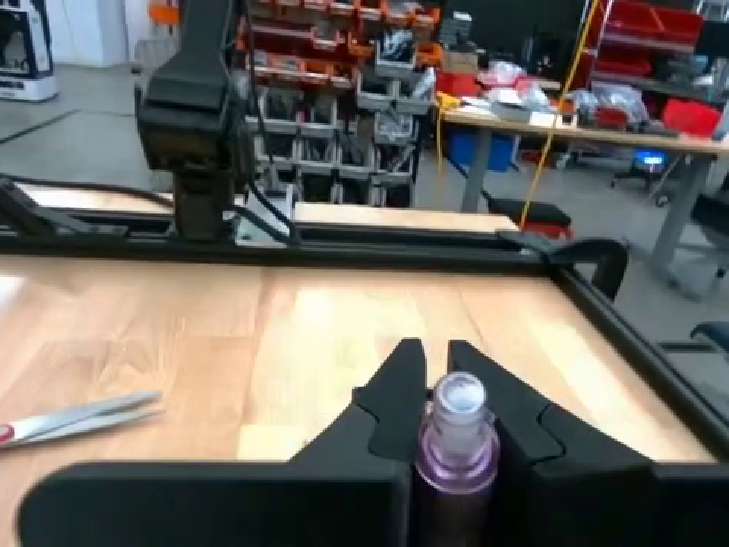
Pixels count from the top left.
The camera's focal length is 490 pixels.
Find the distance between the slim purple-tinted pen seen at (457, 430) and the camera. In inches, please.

2.7 in

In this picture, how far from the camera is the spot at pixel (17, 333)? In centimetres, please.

34.8 cm

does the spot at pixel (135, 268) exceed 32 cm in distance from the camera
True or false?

true

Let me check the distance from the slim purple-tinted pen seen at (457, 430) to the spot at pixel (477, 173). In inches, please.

96.1 in

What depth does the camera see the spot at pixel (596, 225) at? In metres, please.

3.210 m

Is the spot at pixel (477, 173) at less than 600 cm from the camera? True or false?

true

